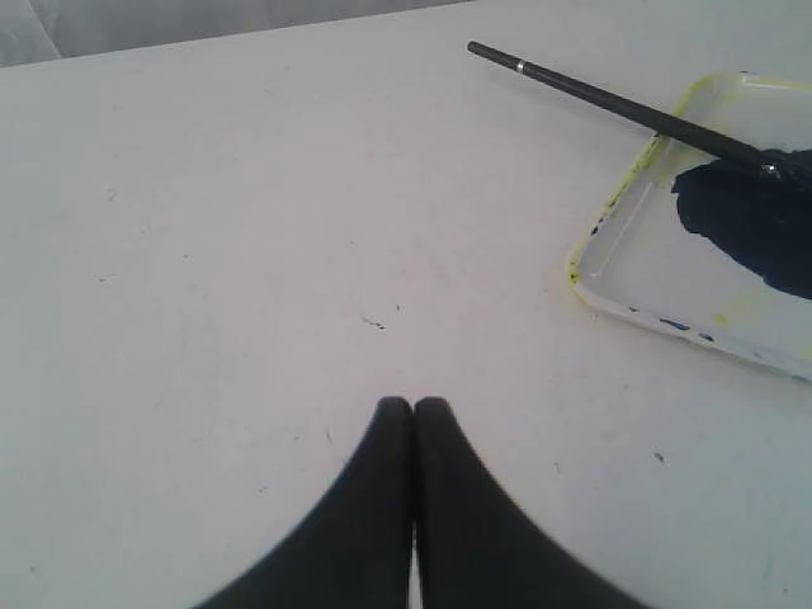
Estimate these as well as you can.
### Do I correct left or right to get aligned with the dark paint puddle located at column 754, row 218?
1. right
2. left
1

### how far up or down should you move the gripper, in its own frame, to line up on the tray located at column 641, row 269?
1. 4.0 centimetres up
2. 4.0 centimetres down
2

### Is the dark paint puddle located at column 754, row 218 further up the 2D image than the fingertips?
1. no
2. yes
2

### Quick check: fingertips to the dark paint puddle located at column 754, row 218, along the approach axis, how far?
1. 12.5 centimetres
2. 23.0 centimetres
2

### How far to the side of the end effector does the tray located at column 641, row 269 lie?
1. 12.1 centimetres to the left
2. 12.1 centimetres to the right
2

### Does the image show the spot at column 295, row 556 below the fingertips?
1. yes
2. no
1

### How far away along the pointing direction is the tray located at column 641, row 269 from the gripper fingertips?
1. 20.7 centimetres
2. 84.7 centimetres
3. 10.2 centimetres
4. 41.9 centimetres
1

